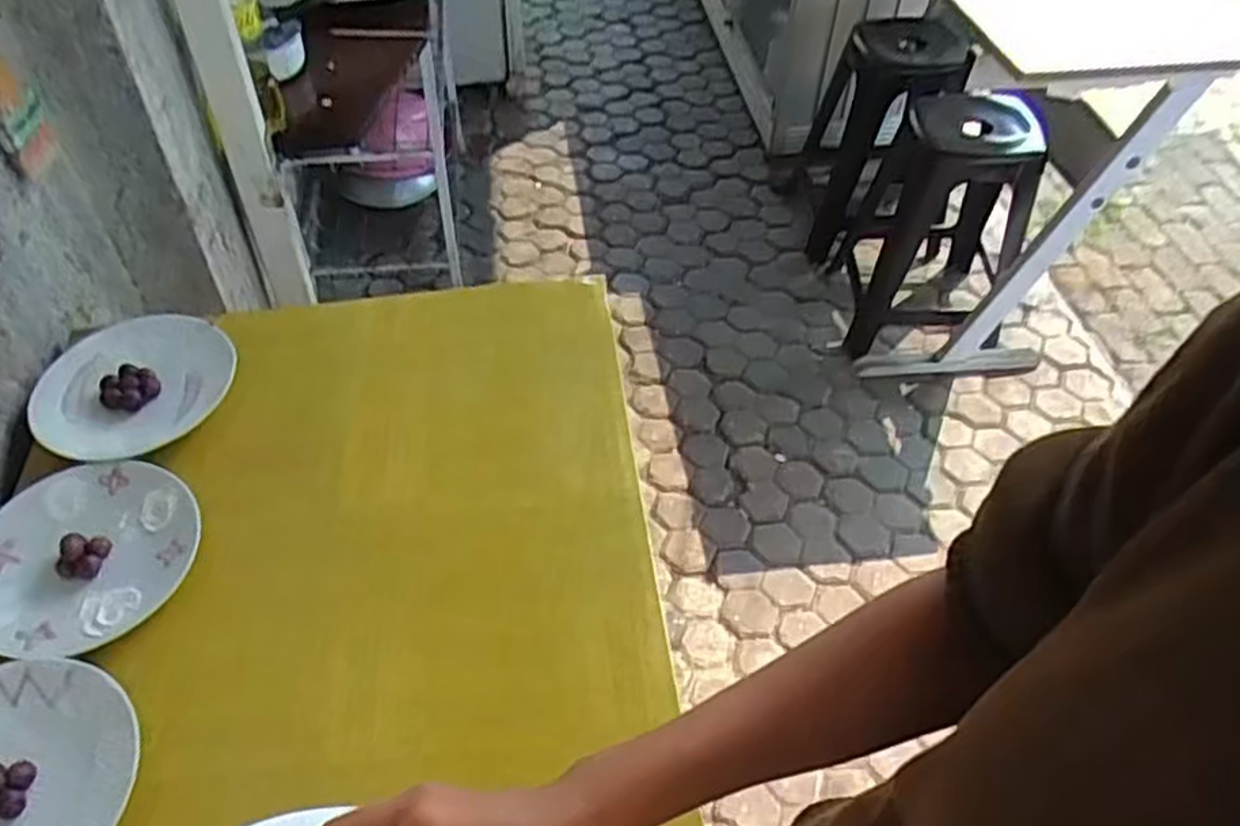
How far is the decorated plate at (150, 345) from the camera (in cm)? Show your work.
Opposite edges: (32, 437), (230, 339)
True span ≈ 22.8 cm
Span in pixels = √((230 - 32)² + (437 - 339)²) = 221 px
Focal length ≈ 850 px
Distance = focal length × true span / span in pixels = 850 × 22.8 / 221 = 87.7 cm
